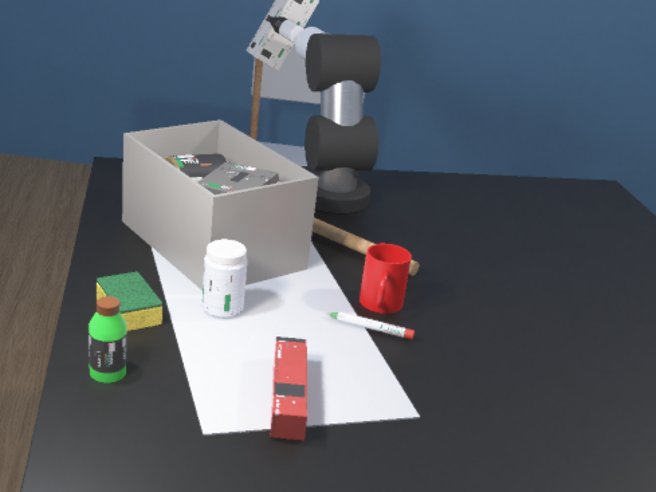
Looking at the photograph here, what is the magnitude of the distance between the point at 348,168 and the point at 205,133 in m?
0.290

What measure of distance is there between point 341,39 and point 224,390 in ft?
2.609

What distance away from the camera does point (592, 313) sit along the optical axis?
5.002 ft

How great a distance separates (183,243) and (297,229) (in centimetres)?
18.9

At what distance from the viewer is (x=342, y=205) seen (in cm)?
175.6

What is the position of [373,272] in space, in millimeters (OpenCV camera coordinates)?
(71, 42, 1418)

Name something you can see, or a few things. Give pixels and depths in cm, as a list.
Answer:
- bottle (107, 341): 115.5 cm
- jar (224, 278): 132.5 cm
- box (293, 11): 213.1 cm
- sponge (132, 299): 130.9 cm

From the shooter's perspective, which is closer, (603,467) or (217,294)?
(603,467)

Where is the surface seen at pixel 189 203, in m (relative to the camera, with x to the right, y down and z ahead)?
(-0.217, -0.068, 1.406)

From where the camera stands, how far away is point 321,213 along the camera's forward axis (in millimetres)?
1759

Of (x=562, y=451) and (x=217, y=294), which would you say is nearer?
(x=562, y=451)

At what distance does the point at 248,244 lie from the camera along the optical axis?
4.689 feet

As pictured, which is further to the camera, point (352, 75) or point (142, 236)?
point (352, 75)

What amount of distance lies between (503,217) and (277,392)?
2.778 feet

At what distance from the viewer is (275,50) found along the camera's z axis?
215.4cm

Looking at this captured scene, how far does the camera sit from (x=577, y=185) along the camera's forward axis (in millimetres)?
2051

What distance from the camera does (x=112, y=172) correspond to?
5.995 feet

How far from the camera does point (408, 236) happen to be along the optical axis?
1710 mm
